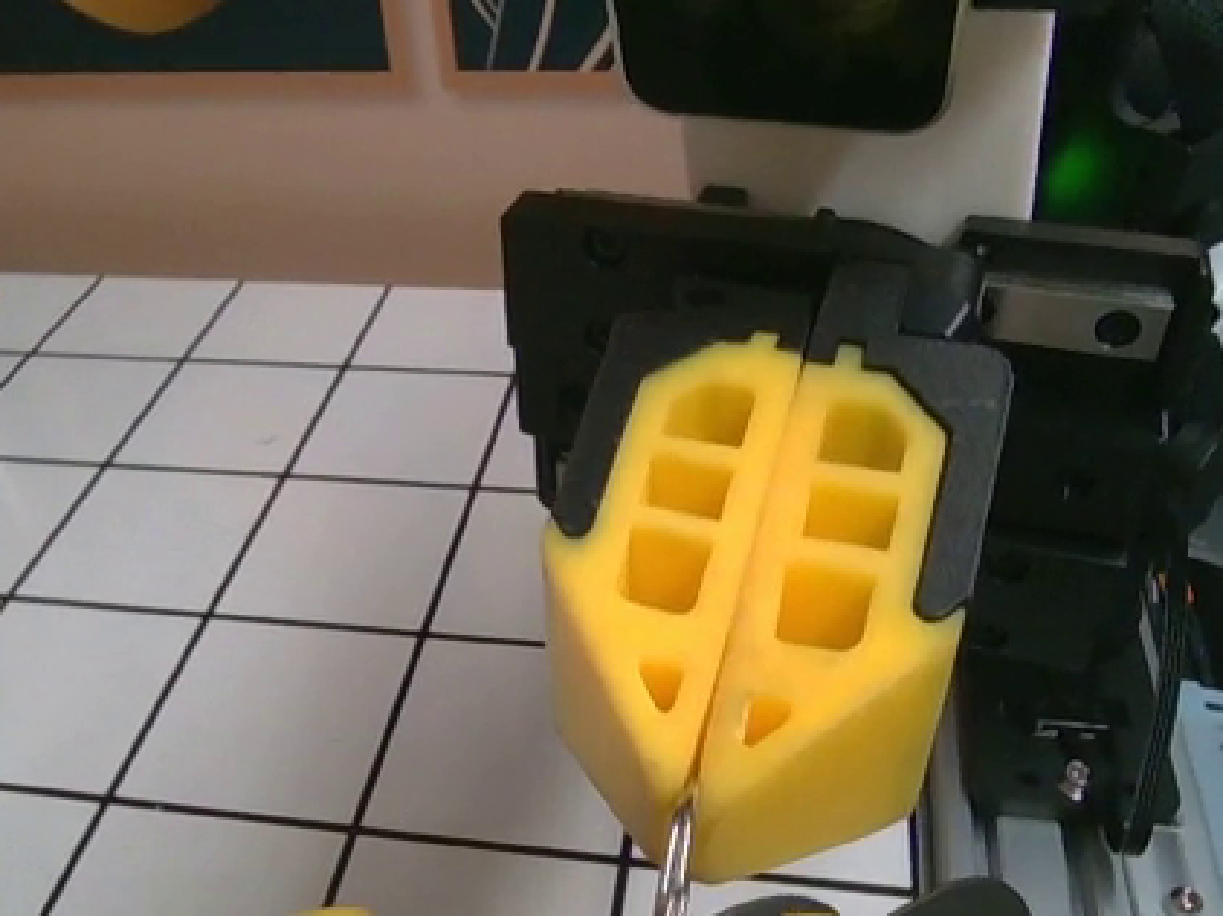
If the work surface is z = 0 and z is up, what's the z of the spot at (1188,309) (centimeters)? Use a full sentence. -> Measured up from the work surface, the spot at (1188,309) is at 26.6 cm.
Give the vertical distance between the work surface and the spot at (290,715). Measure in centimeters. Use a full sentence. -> Measured up from the work surface, the spot at (290,715) is at 0.0 cm.
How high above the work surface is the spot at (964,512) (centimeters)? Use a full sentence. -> Relative to the work surface, the height of the spot at (964,512) is 26.3 cm.
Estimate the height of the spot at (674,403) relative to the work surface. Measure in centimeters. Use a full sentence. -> Measured up from the work surface, the spot at (674,403) is at 26.7 cm.
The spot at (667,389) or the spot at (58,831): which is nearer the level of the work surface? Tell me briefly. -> The one that's lower is the spot at (58,831).
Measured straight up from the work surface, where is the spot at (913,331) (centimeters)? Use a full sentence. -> Measured up from the work surface, the spot at (913,331) is at 27.1 cm.
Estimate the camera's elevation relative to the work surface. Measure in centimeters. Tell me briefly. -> The lens's height over the work surface is 35.2 cm.
